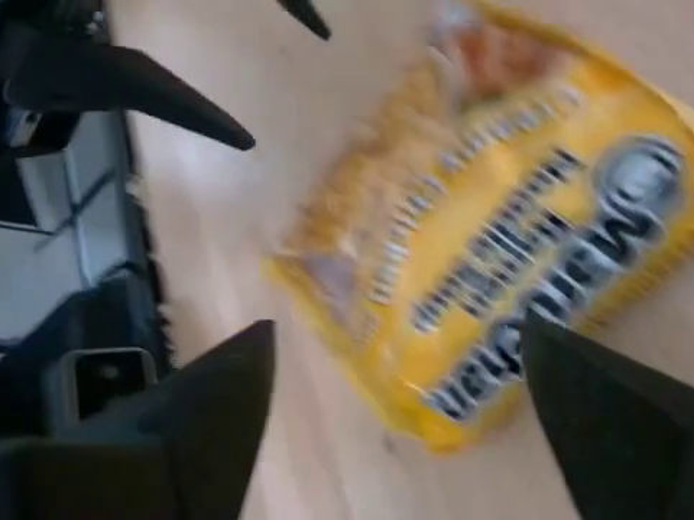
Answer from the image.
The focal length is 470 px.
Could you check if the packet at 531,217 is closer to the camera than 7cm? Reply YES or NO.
NO

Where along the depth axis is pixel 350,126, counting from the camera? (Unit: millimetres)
About 222mm from the camera.

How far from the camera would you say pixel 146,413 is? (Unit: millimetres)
Looks like 63mm.

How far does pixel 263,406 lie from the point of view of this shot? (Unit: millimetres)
Looks like 87mm.

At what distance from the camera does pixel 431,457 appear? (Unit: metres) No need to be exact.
Its depth is about 0.18m.

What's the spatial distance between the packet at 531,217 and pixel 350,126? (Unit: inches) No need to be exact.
Close to 4in.

